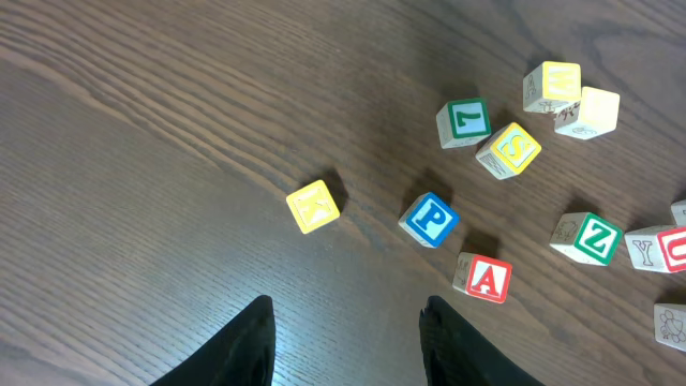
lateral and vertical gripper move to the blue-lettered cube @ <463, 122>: Right: 89 millimetres, then up: 5 millimetres
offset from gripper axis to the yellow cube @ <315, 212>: Left: 21 millimetres, then down: 50 millimetres
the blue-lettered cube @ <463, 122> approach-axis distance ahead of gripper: 187 millimetres
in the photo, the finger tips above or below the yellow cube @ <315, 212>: Below
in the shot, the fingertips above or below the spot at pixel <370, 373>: Above
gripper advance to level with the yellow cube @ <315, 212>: 148 millimetres
